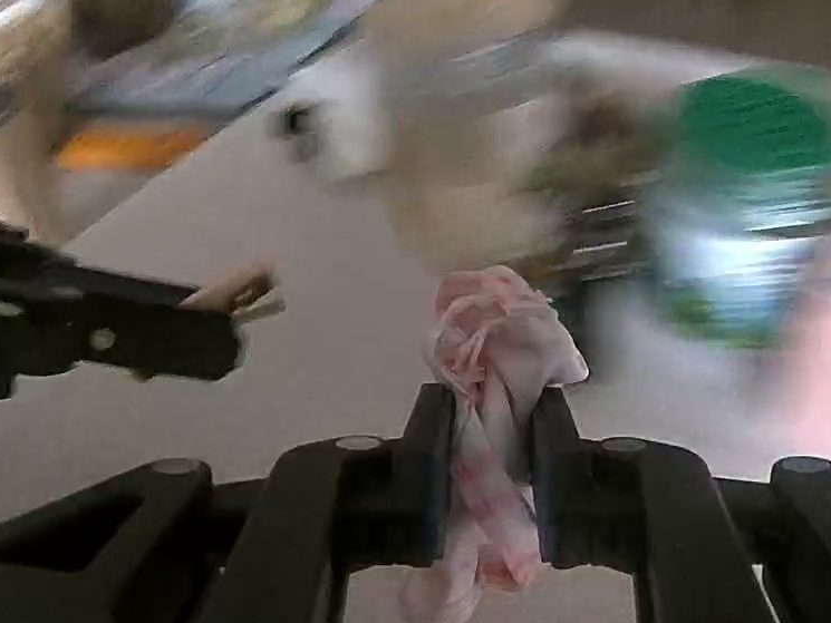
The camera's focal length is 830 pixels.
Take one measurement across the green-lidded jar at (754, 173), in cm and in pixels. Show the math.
True size ≈ 9.8 cm
Edges: (704, 338), (784, 76)
Apparent size = √((784 - 704)² + (338 - 76)²) = 274 px
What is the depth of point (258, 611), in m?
0.060
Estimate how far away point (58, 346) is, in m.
0.156
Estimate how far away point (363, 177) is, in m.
0.409
